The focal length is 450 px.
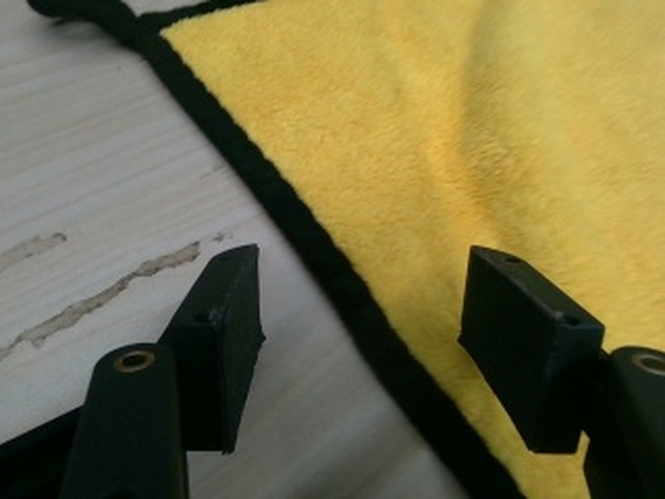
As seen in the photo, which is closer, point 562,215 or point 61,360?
point 61,360

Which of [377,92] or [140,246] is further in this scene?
[377,92]

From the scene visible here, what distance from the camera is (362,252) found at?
5.09 inches

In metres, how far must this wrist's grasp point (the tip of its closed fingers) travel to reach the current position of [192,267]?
0.047

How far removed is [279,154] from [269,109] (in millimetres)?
21

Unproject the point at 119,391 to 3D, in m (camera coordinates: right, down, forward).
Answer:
(-0.029, 0.019, 0.060)

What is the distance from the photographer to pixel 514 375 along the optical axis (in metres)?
0.080

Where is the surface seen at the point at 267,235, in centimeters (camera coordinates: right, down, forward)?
(-1.9, -0.4, 12.9)

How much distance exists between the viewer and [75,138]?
0.466 ft

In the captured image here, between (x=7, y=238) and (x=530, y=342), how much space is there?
5.26 inches

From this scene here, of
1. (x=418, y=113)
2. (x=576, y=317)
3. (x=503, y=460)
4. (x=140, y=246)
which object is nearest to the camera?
(x=576, y=317)

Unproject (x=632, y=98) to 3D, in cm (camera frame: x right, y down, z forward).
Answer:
(11.3, -5.7, 17.0)

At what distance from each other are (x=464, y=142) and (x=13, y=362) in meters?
0.145

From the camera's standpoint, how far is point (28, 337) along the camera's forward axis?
0.360 feet

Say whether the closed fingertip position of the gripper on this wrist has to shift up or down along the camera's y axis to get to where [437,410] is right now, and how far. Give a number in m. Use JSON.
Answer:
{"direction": "down", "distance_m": 0.031}

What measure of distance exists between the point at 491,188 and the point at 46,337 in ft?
0.436

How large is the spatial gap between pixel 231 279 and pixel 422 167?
0.085 meters

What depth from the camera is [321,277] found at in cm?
12.4

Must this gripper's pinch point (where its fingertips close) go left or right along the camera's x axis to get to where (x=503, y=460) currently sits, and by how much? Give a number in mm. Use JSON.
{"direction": "right", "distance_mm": 32}

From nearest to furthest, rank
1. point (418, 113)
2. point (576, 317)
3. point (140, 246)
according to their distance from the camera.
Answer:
point (576, 317)
point (140, 246)
point (418, 113)

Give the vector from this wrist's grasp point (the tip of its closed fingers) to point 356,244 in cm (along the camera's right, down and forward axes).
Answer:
(-0.1, -0.9, 1.7)

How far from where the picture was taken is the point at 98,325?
0.113m

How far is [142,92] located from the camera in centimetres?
15.4

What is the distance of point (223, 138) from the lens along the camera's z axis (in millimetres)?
146

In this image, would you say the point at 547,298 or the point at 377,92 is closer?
the point at 547,298

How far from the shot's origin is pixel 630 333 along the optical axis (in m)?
0.123

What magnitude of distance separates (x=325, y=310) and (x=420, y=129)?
2.90 inches
